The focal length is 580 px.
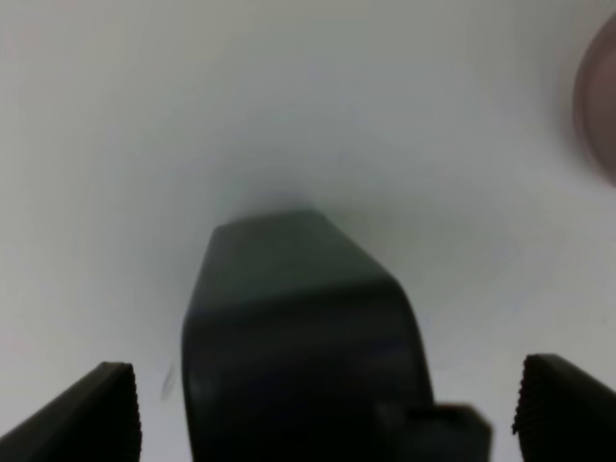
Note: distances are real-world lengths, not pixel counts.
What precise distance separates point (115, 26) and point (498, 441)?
0.167 m

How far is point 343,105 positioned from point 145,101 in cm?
5.3

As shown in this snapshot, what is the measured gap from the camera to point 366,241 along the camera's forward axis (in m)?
0.170

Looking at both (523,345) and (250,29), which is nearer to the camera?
(250,29)

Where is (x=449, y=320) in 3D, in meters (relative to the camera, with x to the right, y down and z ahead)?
(0.042, 0.026, 0.178)

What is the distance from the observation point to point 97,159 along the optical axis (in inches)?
6.13

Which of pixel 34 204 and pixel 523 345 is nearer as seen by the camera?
pixel 34 204

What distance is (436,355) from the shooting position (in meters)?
0.180

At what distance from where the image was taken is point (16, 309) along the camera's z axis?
0.526 ft

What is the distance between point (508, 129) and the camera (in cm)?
16.9

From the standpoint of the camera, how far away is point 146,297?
0.539 ft

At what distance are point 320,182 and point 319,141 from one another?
0.037 feet

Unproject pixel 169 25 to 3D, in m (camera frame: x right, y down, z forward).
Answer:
(-0.037, -0.054, 0.152)

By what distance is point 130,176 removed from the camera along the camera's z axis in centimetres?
15.8

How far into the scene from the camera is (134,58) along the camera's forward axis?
0.499 feet

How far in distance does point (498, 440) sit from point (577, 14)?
0.428 feet

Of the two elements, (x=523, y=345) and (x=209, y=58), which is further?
(x=523, y=345)

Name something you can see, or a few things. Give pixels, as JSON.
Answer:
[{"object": "bottle", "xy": [298, 337]}]
